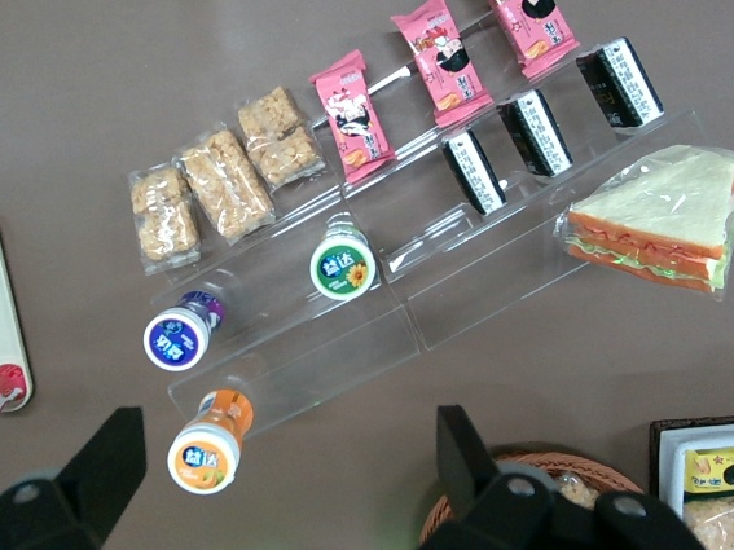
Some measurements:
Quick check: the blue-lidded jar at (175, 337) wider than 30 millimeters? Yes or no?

Yes

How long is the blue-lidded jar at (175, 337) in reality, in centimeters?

Roughly 9.0 centimeters

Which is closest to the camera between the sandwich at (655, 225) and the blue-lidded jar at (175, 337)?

The sandwich

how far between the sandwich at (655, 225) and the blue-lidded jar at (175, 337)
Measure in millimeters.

Roughly 390 millimeters

